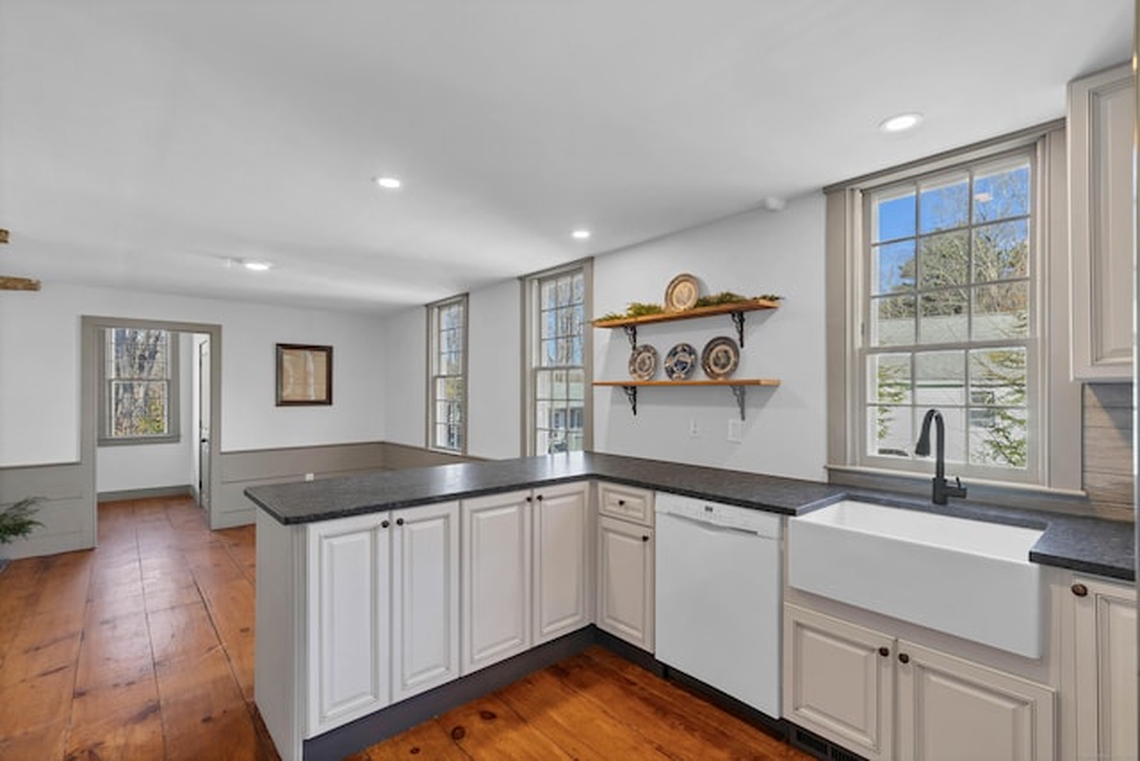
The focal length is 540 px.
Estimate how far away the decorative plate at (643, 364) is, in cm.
349.8
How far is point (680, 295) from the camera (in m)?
3.28
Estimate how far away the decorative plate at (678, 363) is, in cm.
327.1
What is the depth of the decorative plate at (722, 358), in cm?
307.4
